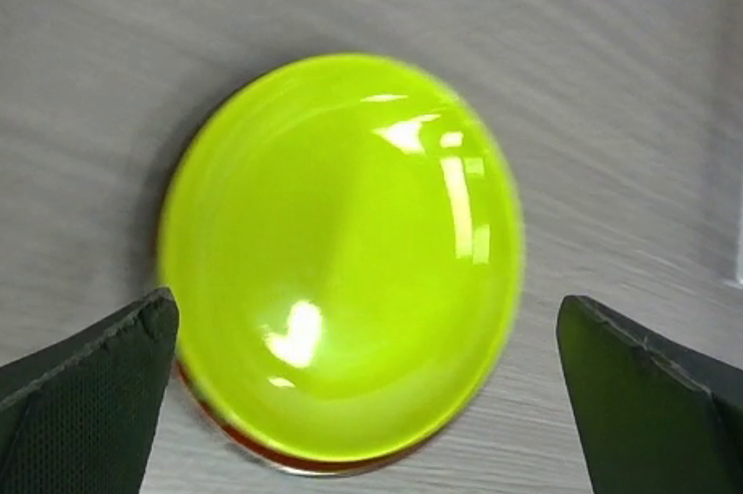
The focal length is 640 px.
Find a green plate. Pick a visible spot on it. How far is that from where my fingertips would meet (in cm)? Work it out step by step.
Where the fingertips would meet: pixel (373, 305), depth ≈ 14.9 cm
Green plate: pixel (341, 255), depth ≈ 25.0 cm
Forward = object depth - fingertip depth = 25.0 - 14.9 = 10.1 cm
Right of the fingertips ≈ -1.5 cm
Down from the fingertips ≈ -0.7 cm
Total distance = √(forward² + right² + down²) = √(10.1² + (-1.5)² + (-0.7)²) = 10.2 cm
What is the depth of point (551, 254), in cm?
32.1
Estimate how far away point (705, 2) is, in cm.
39.2
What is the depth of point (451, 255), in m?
0.273
